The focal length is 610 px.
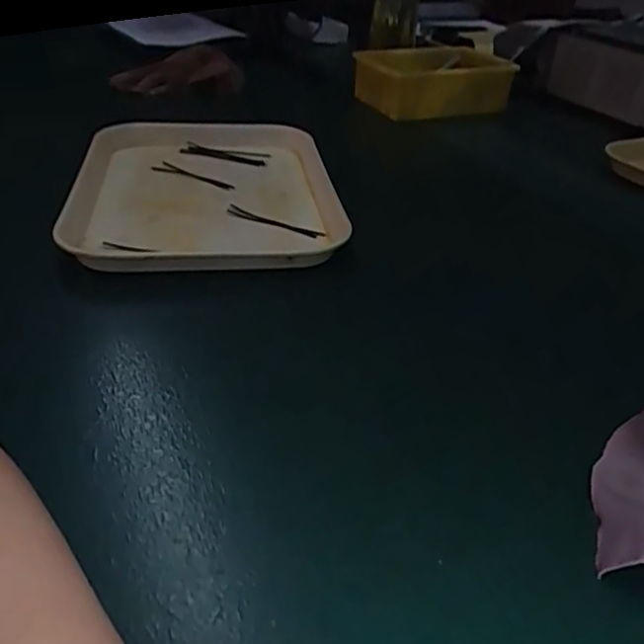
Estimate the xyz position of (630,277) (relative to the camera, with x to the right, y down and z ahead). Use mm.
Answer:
(360, -52, 715)

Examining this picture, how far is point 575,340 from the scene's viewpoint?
74.5cm

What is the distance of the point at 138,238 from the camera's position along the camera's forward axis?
54.1 centimetres

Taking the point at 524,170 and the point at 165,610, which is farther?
the point at 524,170

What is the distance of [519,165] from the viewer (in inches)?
32.81

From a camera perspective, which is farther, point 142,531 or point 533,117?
point 533,117

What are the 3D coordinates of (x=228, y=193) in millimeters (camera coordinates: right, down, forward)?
(-88, -122, 580)

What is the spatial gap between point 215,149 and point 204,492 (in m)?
0.483

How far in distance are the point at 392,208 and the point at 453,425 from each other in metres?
0.294

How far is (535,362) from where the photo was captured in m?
0.753

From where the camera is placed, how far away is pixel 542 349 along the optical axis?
0.753 meters

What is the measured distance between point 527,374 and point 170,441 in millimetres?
551

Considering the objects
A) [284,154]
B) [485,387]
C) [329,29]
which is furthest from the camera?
[329,29]

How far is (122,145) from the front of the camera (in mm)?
656

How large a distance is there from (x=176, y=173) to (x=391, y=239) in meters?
0.336

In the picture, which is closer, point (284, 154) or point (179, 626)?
point (179, 626)

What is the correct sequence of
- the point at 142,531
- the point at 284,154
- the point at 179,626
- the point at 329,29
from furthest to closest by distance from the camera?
1. the point at 329,29
2. the point at 284,154
3. the point at 142,531
4. the point at 179,626

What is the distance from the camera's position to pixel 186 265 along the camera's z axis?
458mm

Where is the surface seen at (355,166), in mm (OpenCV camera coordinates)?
(42, -198, 782)

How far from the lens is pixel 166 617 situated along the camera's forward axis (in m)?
0.243

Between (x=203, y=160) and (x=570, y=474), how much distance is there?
55.3cm

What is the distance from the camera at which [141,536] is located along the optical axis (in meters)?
0.271

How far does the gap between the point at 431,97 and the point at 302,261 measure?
404mm
